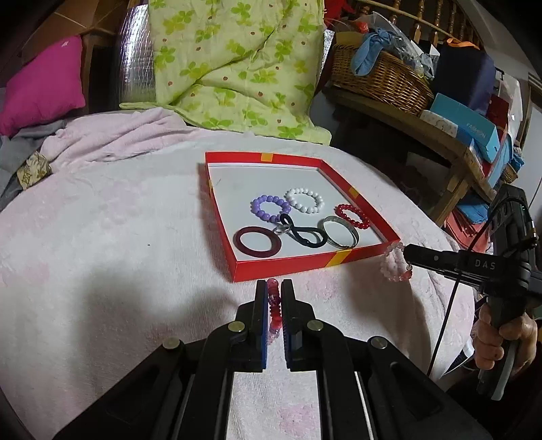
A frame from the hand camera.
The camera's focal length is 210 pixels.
- distance from camera to the wicker basket @ (379,77)?
- 53.5 cm
- Looking at this photo, what's the depth of the spot at (231,292)?
- 19.7 cm
- Give me the direct distance from the spot at (308,340) to the red tray @ (288,266).
- 14.0 cm
- What's the z-distance of the spot at (171,380) from the camera?
- 4.7 cm
- What is the distance between the green floral quilt @ (236,65) and the wicker basket @ (379,77), measured point to point?
- 58.7 cm
- depth from camera for the green floral quilt @ (236,65)
- 67.3 cm
